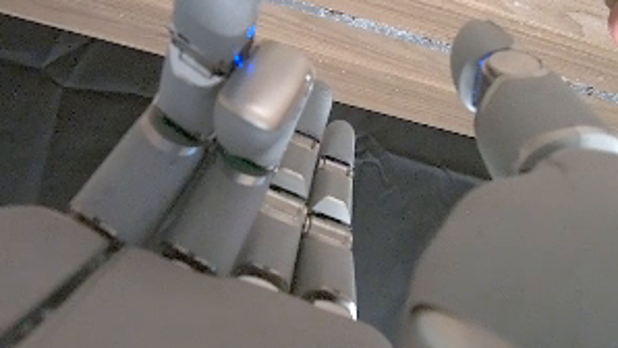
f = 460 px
(1) What's the camera's distance to the spot at pixel (123, 7)? Roughly is fine.
Solution: 0.44m.
(2) Depth reading at the spot at pixel (536, 7)? Roughly is fine.
Solution: 0.30m.
(3) Could you work out the distance between the spot at pixel (536, 7) and the spot at pixel (115, 38)? Roughly is fine.
Solution: 0.45m.
(4) between the spot at pixel (115, 38) and the spot at pixel (548, 25) which is further from camera
Solution: The spot at pixel (115, 38).
(5) The spot at pixel (430, 185) or the spot at pixel (139, 92): which one is nearer the camera?
Solution: The spot at pixel (139, 92).
(6) How far is the spot at pixel (88, 135) from me, looking through this camera? Roughly is fine.
Solution: 0.56m.
